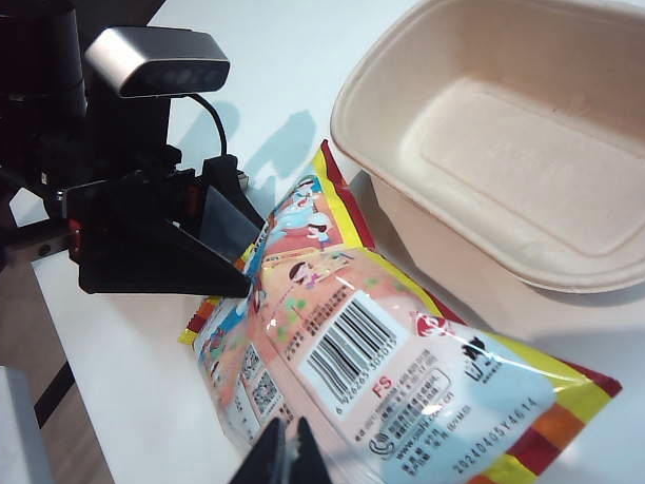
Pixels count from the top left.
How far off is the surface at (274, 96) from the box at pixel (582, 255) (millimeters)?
276 mm

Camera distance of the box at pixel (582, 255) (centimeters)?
19.7 cm

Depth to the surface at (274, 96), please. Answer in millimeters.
394 mm

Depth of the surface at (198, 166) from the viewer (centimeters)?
41.5 cm

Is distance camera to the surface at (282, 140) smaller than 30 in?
Yes

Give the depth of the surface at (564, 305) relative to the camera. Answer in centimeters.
19.4 cm

